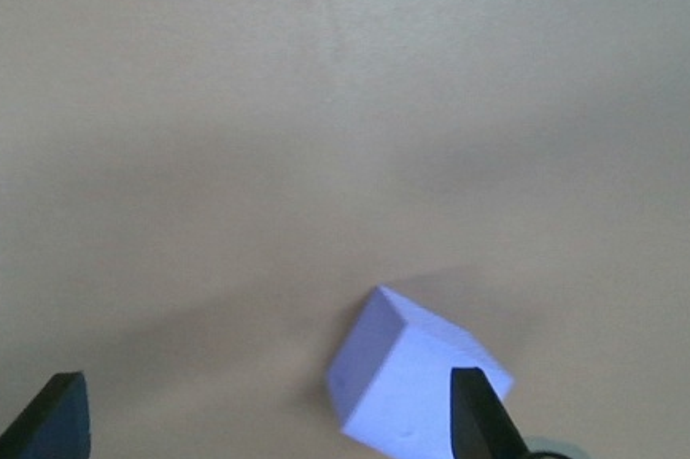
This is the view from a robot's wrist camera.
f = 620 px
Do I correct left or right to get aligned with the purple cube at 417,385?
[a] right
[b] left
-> a
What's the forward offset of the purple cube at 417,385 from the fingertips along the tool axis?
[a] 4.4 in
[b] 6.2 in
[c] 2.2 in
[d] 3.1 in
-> a
